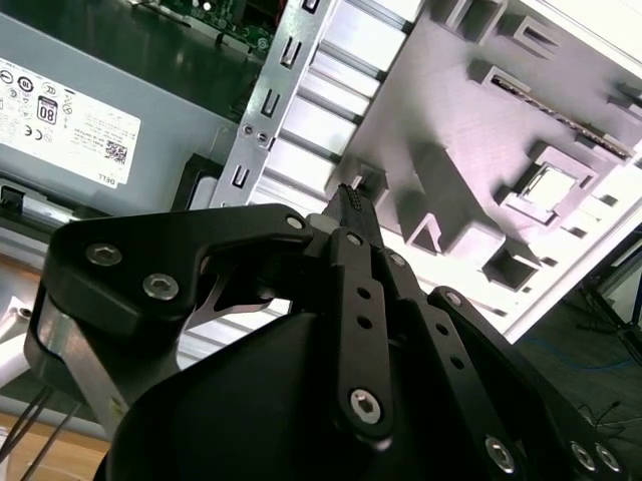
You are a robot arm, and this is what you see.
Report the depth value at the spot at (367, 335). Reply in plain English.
The spot at (367, 335) sits 82 millimetres from the camera.

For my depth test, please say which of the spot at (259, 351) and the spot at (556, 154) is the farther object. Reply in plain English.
From the camera's viewpoint, the farther of the spot at (259, 351) and the spot at (556, 154) is the spot at (556, 154).

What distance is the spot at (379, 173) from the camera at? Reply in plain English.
The range from the camera to the spot at (379, 173) is 347 millimetres.

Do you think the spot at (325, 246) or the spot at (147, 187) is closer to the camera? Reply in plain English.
Checking the spot at (325, 246) against the spot at (147, 187), the one with less depth is the spot at (325, 246).

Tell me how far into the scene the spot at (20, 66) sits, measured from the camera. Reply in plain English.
The distance from the camera to the spot at (20, 66) is 177 millimetres.

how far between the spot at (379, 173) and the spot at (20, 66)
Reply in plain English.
The spot at (379, 173) and the spot at (20, 66) sit about 254 millimetres from each other.

